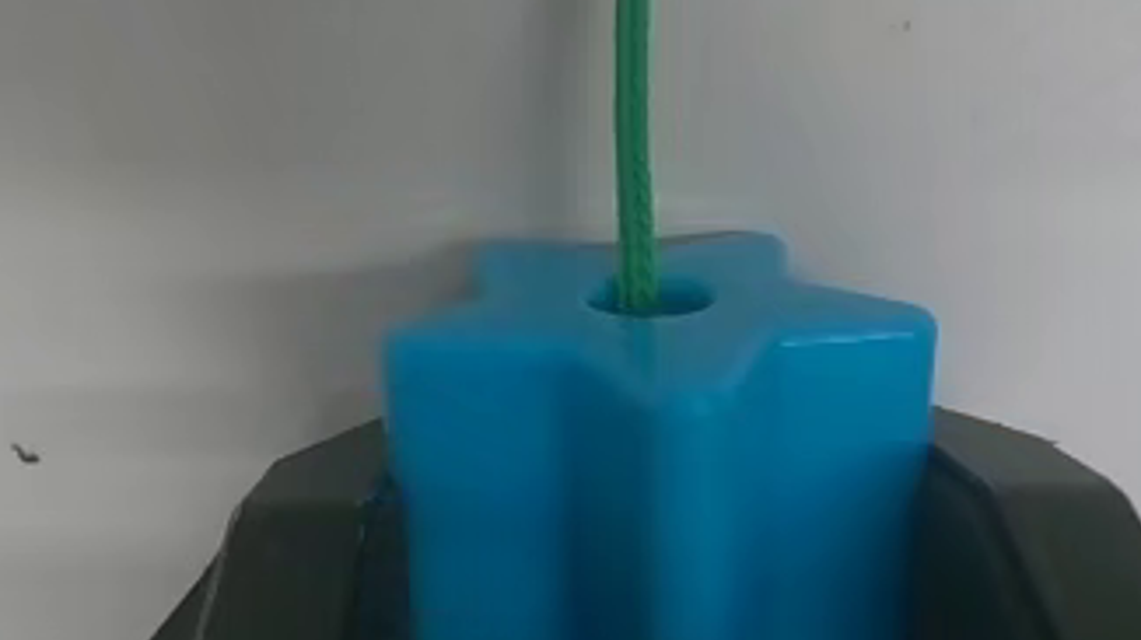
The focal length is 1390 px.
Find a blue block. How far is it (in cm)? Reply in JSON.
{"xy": [656, 505], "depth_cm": 7.5}
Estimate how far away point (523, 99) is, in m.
0.10
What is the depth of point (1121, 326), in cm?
10.3
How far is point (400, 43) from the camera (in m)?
0.10
